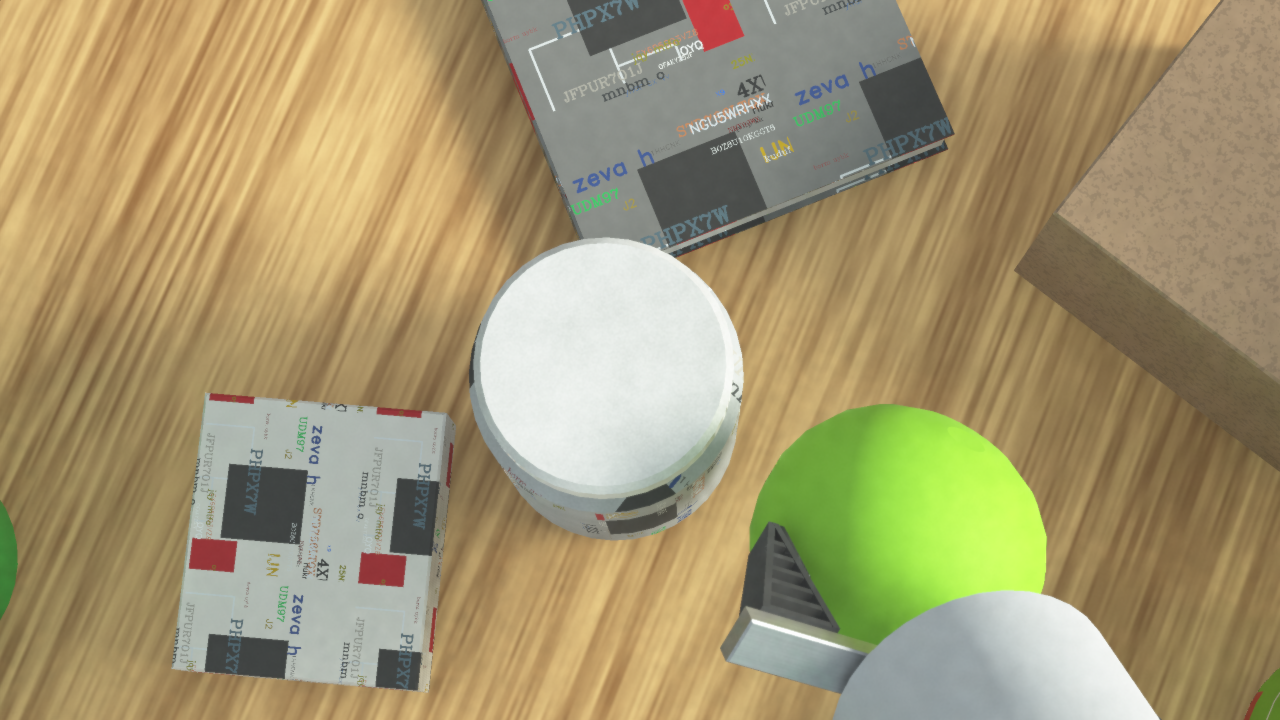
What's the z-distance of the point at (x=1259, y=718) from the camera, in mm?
650 mm.
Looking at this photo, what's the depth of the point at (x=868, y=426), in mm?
553 mm.
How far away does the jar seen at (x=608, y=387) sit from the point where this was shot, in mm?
584 mm.
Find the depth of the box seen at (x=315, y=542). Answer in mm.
660 mm.
